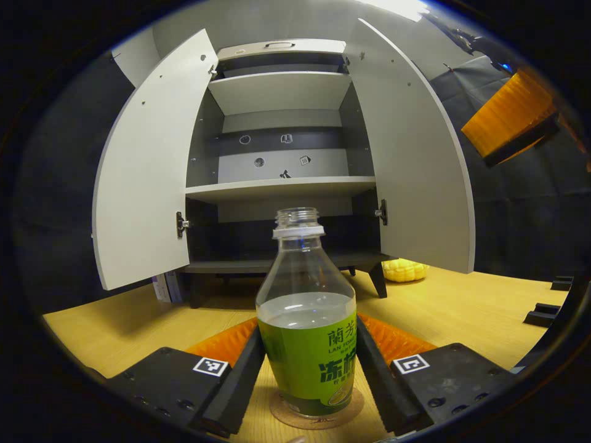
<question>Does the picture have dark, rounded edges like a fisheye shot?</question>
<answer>Yes, the view is a wide fisheye image with dark, curved edges around it.</answer>
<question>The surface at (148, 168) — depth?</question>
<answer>28.1 cm.</answer>
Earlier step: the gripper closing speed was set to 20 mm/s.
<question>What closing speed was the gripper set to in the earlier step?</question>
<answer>20 mm/s</answer>
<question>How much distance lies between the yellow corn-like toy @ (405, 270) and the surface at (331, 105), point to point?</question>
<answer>76.4 cm.</answer>
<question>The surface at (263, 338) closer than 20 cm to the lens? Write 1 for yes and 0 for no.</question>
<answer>1</answer>
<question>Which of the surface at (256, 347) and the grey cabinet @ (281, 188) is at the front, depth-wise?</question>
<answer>The surface at (256, 347).</answer>
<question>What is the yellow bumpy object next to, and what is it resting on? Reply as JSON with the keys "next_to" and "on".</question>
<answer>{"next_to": "cabinet", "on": "wooden table"}</answer>
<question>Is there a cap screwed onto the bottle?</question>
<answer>No, it's open.</answer>
